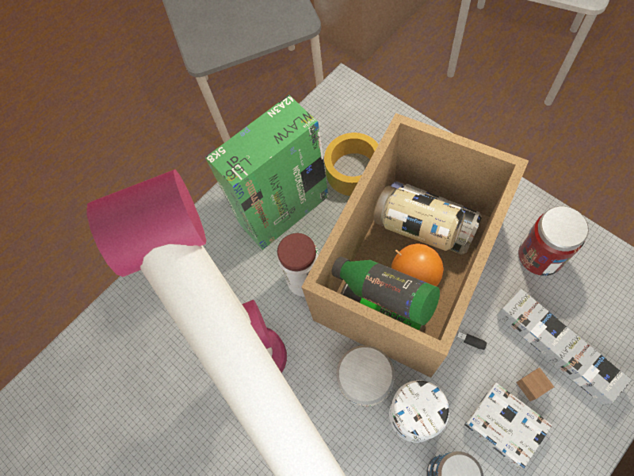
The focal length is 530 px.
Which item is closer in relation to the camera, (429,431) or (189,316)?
(189,316)

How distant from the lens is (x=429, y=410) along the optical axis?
671 mm

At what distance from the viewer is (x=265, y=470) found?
76.3 cm

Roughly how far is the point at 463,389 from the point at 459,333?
8.2cm

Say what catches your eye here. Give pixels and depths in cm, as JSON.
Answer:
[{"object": "box", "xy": [273, 170], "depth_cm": 73.9}, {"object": "jar", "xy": [418, 411], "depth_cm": 67.2}]

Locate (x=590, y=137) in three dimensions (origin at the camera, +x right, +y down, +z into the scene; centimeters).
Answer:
(98.8, -36.3, 191.8)

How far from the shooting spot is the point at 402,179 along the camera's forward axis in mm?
916

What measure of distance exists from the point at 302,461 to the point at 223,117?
1.818 meters

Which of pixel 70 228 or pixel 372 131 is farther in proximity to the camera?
pixel 70 228

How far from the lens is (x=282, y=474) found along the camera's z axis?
17.19 inches

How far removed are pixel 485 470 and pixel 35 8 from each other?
2659 mm

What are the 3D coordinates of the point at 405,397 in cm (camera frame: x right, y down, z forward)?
(11.3, 20.4, 68.0)

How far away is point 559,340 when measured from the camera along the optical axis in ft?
2.507

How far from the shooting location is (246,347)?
16.81 inches

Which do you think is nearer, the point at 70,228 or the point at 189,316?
the point at 189,316

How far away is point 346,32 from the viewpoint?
6.734 feet

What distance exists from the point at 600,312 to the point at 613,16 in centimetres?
182.1

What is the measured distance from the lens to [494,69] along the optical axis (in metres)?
2.074
